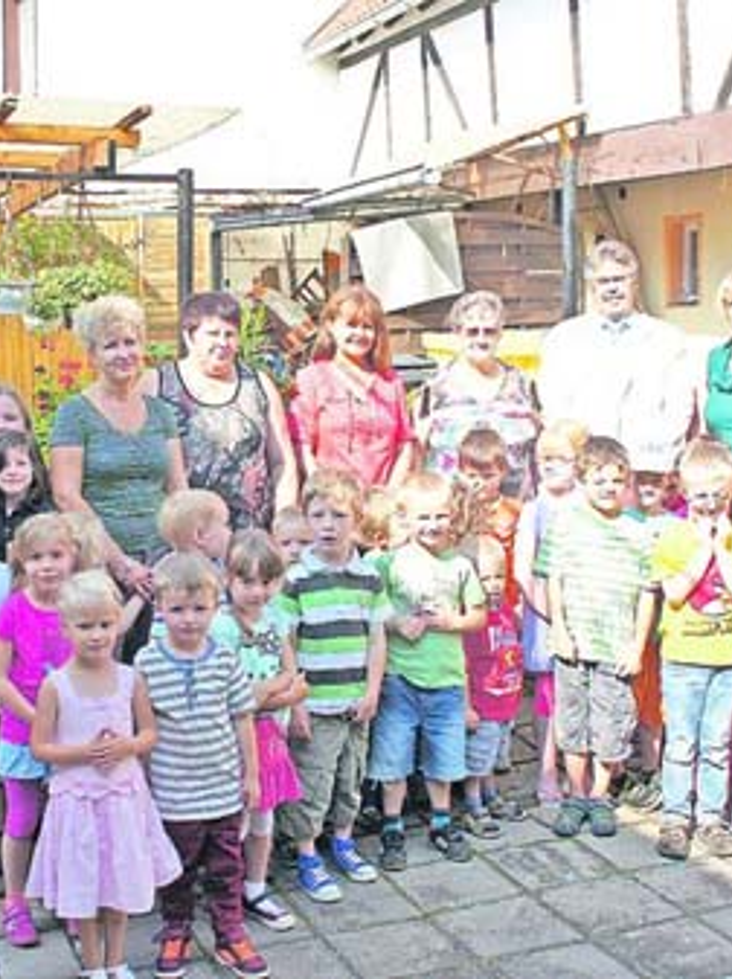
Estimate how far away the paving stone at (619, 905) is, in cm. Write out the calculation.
Edges: (542, 896), (680, 912)
Real span ≈ 37.8 cm
Apparent span = √((680 − 542)² + (912 − 896)²) = 139 px
Focal length ≈ 1390 px
Depth = focal length × real span ÷ apparent span = 1390 × 37.8 ÷ 139 = 378.0 cm
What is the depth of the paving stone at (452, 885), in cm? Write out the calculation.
Edges: (387, 877), (518, 893)
Real span ≈ 37.4 cm
Apparent span = √((518 − 387)² + (893 − 877)²) = 132 px
Depth = focal length × real span ÷ apparent span = 1390 × 37.4 ÷ 132 = 393.8 cm
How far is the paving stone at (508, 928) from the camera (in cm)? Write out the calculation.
Edges: (437, 919), (580, 934)
Real span ≈ 37.9 cm
Apparent span = √((580 − 437)² + (934 − 919)²) = 144 px
Depth = focal length × real span ÷ apparent span = 1390 × 37.9 ÷ 144 = 365.8 cm
